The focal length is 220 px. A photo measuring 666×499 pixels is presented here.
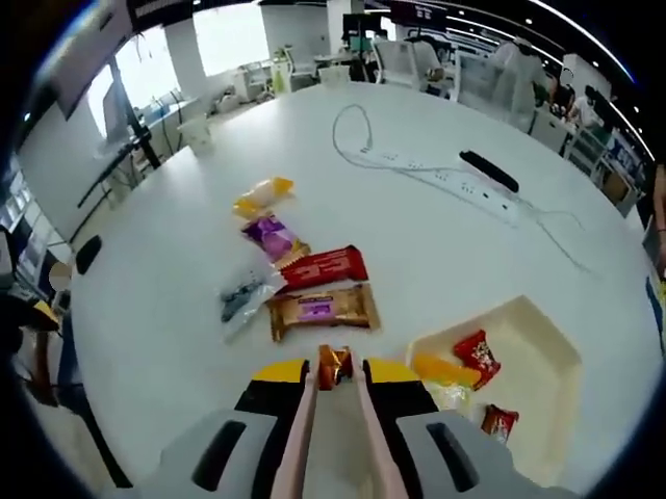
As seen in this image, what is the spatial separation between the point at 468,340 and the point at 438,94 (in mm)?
2032

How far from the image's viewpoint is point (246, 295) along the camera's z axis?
0.583ft

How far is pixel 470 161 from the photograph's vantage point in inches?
11.53

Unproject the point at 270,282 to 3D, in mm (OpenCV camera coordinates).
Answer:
(-56, 21, 178)

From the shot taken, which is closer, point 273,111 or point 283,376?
point 283,376

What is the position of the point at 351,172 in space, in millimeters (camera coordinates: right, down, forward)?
(20, -120, 293)

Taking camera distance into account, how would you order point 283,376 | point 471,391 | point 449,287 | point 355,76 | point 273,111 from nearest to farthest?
point 283,376 → point 471,391 → point 449,287 → point 273,111 → point 355,76

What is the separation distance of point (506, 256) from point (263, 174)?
348mm

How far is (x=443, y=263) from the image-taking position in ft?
0.662

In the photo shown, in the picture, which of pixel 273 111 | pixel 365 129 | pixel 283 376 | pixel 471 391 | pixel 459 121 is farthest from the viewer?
pixel 273 111

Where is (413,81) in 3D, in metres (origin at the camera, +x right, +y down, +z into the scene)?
(0.611, -1.402, 1.263)

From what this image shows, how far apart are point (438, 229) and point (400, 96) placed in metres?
0.601

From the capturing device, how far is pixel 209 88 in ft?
9.127

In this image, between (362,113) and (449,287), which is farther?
(362,113)

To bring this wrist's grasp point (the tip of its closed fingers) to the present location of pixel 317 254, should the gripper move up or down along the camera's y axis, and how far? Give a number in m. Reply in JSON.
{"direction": "up", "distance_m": 0.058}

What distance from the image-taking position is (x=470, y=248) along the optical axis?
209mm

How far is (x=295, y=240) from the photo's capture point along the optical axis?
0.659 ft

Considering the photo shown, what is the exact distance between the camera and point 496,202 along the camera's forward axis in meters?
0.251

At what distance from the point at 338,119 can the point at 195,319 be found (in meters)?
0.466

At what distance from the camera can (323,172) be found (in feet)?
0.976

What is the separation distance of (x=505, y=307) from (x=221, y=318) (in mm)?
246

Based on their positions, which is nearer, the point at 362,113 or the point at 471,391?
the point at 471,391

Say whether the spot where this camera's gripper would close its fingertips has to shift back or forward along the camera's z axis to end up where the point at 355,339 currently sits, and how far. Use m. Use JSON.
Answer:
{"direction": "forward", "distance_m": 0.040}

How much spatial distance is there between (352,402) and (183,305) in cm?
19.0

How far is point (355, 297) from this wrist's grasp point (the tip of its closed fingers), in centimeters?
5.1

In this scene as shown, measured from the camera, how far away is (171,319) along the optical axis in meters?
0.180

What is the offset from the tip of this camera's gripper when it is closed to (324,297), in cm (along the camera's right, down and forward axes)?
(-2.1, -2.4, 4.3)
